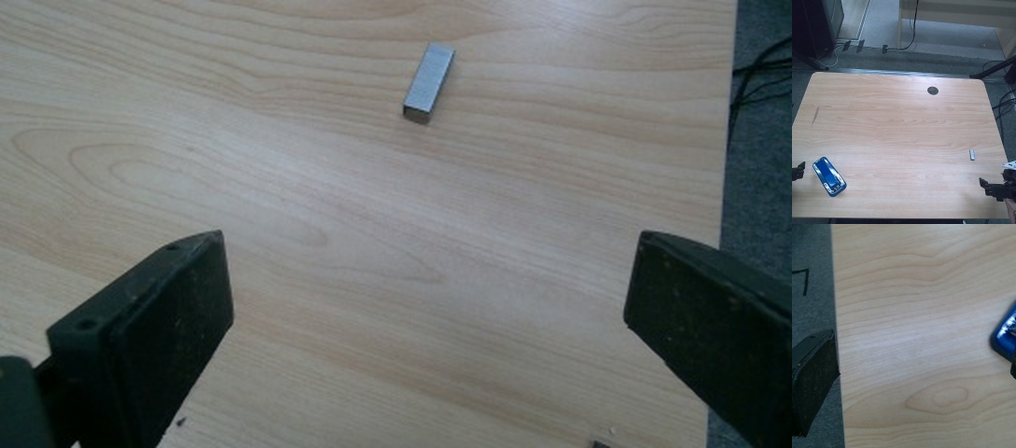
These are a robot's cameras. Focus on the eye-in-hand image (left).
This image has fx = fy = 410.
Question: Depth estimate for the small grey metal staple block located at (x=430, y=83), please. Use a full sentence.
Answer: From the viewpoint of this photo, the small grey metal staple block located at (x=430, y=83) is 177 millimetres away.

